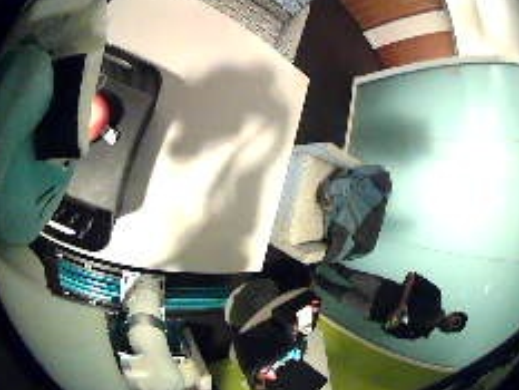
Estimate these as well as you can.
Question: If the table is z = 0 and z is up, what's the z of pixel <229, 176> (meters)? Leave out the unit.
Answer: 0.000

